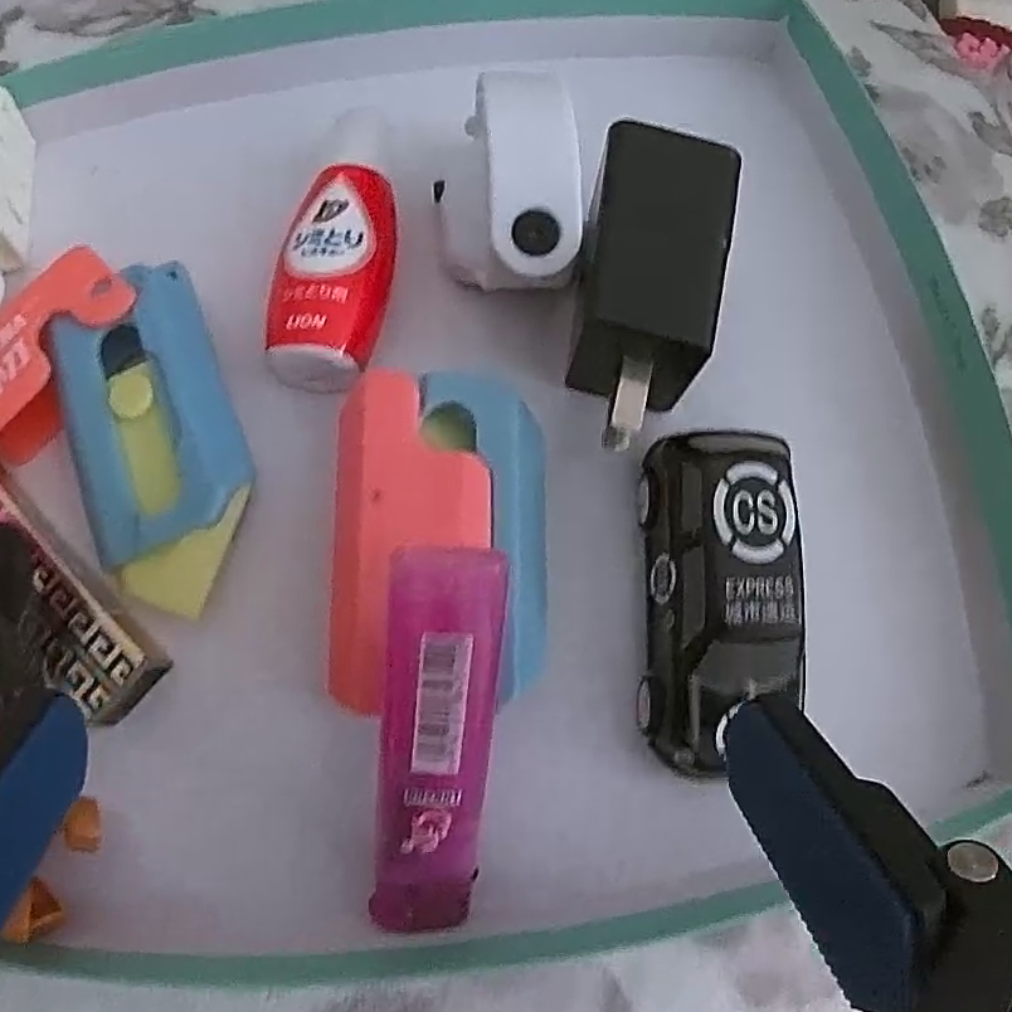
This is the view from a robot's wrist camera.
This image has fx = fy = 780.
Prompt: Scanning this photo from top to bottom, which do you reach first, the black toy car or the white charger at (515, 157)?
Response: The white charger

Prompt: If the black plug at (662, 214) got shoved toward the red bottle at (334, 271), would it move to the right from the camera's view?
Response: No

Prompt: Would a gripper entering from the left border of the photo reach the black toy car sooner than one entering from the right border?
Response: No

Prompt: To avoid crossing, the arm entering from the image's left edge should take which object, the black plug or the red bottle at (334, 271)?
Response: The red bottle

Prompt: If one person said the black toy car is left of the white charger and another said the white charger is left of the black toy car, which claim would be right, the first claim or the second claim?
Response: The second claim

